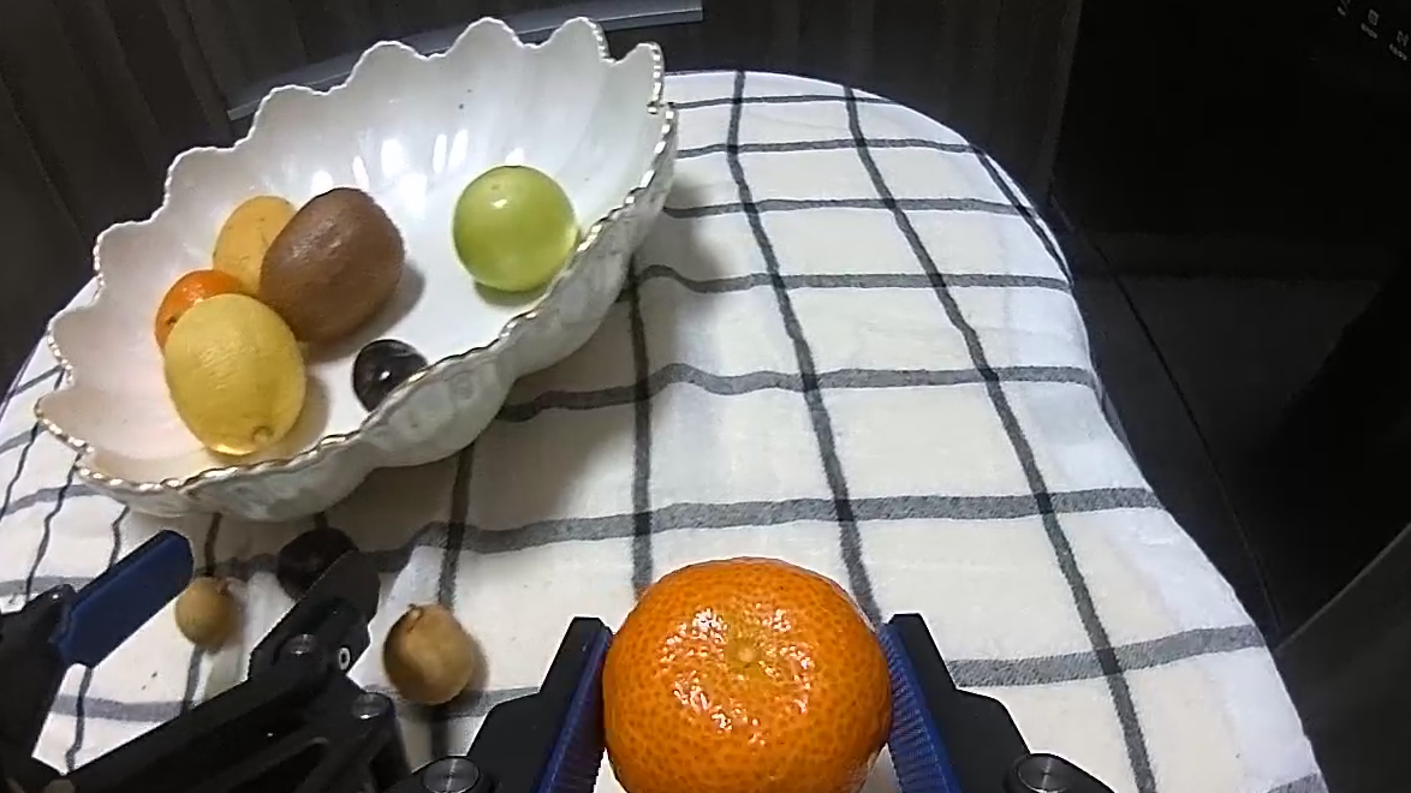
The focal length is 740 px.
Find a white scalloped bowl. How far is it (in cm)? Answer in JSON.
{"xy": [409, 131], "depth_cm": 33.9}
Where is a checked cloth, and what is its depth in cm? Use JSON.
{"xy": [837, 369], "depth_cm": 25.3}
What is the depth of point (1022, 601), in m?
0.194
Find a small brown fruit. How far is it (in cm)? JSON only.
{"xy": [429, 656], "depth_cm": 17.4}
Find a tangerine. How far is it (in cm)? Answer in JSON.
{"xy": [743, 684], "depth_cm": 9.6}
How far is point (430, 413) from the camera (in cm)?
18.0
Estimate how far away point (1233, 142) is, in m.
0.449
